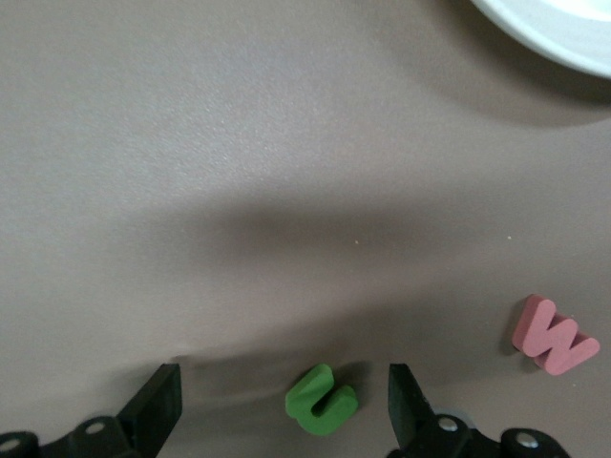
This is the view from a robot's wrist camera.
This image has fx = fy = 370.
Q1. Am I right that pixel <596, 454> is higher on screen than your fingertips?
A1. no

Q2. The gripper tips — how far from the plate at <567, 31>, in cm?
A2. approx. 17.3 cm

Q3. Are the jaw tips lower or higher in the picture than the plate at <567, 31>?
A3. lower

